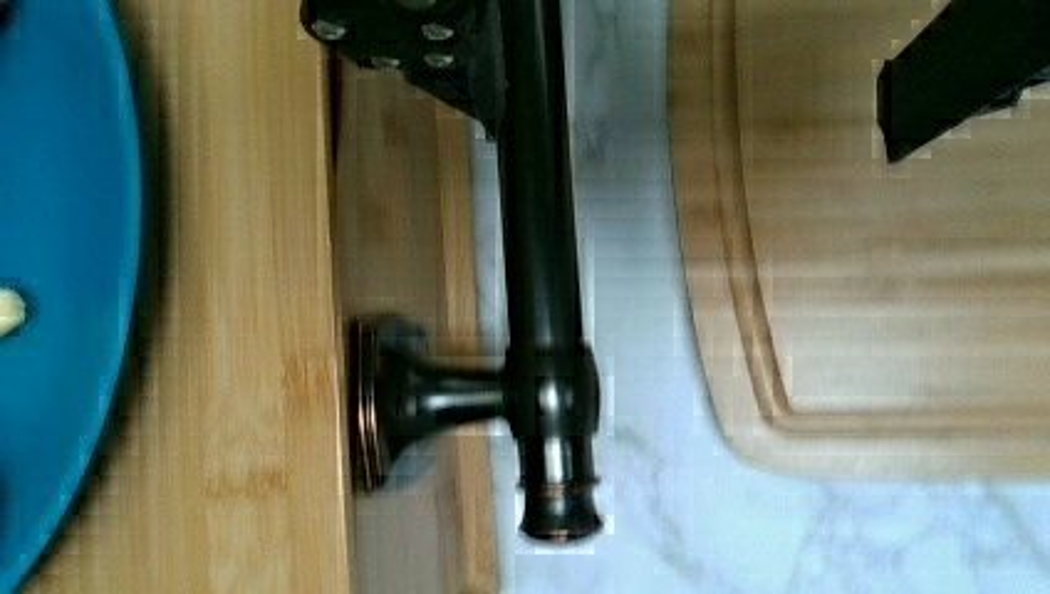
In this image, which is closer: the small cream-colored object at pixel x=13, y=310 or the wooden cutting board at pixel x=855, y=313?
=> small cream-colored object
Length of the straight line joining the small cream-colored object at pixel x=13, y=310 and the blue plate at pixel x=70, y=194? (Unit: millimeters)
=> 32
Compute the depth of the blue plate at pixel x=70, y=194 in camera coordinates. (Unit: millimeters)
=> 191
